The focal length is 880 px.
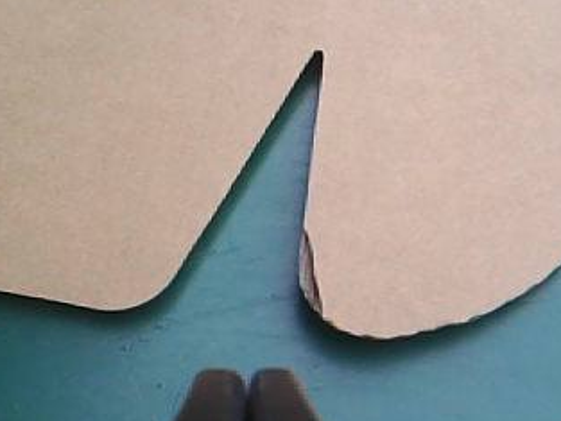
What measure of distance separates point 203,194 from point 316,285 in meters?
0.043

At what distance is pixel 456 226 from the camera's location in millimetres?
260

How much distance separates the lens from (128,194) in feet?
0.850

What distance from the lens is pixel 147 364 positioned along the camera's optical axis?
0.788 ft

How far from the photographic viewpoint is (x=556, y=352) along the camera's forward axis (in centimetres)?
24.9

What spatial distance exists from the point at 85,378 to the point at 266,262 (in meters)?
0.060

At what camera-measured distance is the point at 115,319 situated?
245 mm

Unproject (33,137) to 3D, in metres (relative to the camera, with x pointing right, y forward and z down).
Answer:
(-0.075, 0.266, -0.022)

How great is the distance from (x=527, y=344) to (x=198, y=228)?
97 millimetres

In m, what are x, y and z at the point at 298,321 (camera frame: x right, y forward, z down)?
(0.005, 0.248, 0.031)

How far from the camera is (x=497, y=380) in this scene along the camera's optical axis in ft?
0.801

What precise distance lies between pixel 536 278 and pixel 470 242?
0.067 feet

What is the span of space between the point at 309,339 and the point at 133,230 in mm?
59

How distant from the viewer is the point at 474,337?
24.9 cm

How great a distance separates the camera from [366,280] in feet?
0.827

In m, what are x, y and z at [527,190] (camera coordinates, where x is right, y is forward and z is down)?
(0.073, 0.266, -0.006)

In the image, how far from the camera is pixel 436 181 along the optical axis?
0.266 m
